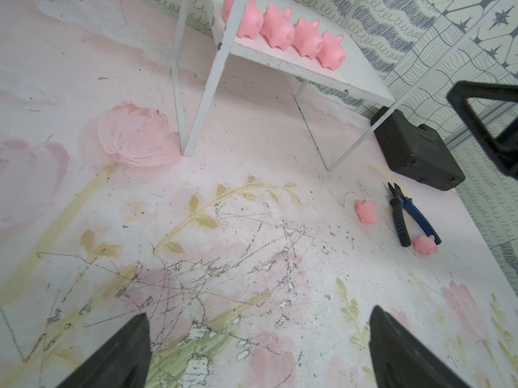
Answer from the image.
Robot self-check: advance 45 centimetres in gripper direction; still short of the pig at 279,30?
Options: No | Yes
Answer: No
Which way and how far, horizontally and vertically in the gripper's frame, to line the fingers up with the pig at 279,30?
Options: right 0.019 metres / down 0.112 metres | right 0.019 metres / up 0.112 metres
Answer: right 0.019 metres / up 0.112 metres
